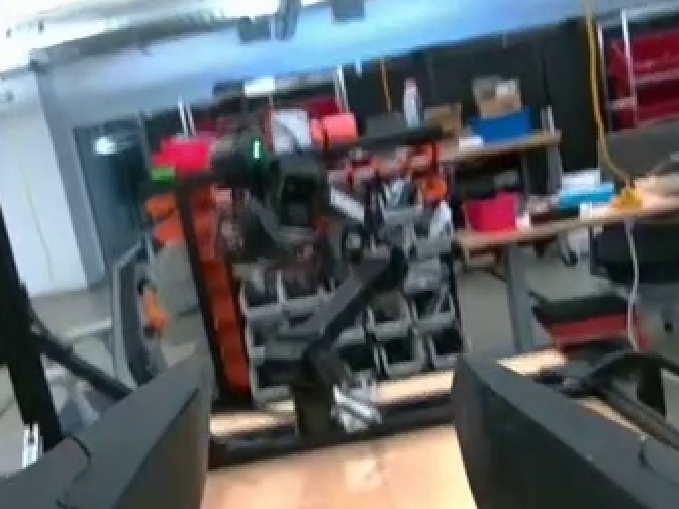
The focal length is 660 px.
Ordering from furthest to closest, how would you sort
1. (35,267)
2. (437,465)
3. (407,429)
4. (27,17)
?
(35,267) → (27,17) → (407,429) → (437,465)

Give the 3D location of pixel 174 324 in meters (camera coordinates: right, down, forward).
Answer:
(-0.771, 0.325, 2.976)

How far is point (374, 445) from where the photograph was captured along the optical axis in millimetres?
852

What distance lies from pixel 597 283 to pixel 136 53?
141.32 inches

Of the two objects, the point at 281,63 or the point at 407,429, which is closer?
the point at 407,429

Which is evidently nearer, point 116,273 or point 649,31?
point 116,273

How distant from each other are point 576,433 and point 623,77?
545.8cm

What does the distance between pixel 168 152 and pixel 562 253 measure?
122.45 inches

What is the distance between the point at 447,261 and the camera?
2.51 meters

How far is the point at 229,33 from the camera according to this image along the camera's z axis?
493.6 cm

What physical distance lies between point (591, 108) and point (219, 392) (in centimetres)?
366.7

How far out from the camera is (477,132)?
498.0 cm

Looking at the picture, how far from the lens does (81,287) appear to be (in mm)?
4954

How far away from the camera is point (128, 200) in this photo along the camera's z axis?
496.2 cm

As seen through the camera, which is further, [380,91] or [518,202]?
[380,91]

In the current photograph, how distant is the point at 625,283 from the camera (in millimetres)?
2924

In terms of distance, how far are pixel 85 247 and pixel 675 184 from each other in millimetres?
3983

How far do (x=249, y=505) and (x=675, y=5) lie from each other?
18.395 feet

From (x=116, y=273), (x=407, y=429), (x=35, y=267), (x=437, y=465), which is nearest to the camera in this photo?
(x=437, y=465)

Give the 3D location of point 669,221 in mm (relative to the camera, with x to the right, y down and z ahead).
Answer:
(1373, -137, 2899)

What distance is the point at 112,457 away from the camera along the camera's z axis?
0.219 feet

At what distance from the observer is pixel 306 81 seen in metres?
4.96

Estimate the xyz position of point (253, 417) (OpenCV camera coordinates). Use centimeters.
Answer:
(-13.3, 24.9, 98.7)
